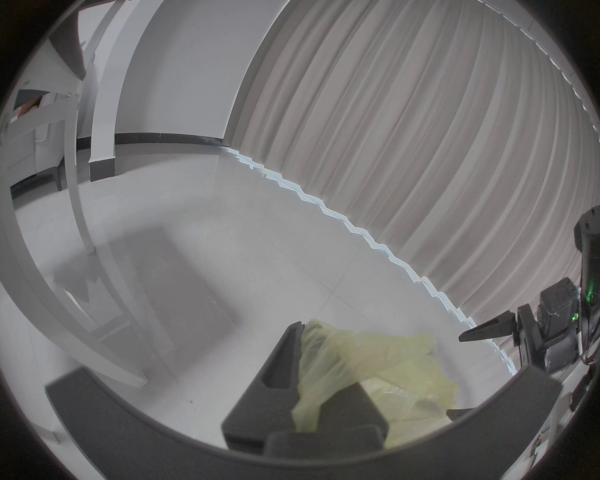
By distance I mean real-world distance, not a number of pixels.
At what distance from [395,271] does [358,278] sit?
42.3 centimetres

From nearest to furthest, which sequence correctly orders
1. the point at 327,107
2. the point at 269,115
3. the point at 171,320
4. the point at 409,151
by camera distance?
the point at 171,320 → the point at 409,151 → the point at 327,107 → the point at 269,115

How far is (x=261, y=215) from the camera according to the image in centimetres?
75.5

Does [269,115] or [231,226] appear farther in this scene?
[269,115]

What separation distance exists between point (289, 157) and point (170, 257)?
3.779 ft

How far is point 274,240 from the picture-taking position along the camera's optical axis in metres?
0.64

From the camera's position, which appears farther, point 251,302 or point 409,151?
point 409,151

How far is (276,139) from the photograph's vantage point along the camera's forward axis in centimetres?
119.9

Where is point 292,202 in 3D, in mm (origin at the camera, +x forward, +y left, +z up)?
(1071, 49, 264)

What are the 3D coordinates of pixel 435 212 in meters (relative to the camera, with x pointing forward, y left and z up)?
(0.813, -0.836, 0.181)

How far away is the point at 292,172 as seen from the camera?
49.77 inches

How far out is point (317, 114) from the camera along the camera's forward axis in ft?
3.33

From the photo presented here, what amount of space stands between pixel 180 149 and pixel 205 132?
1.384 feet

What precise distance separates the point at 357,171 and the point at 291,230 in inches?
25.71

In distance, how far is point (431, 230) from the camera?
86.0 centimetres

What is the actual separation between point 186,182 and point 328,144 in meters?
0.94

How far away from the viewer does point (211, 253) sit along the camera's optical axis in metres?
0.45

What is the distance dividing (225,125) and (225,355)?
1992 mm

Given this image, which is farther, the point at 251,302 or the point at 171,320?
the point at 251,302

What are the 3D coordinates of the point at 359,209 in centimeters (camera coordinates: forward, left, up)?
(108.5, -41.8, 22.3)

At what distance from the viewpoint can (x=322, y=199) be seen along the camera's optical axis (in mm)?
1236

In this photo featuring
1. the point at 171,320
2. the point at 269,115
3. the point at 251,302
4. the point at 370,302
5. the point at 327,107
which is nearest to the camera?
the point at 171,320

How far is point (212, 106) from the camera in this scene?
116.4 cm
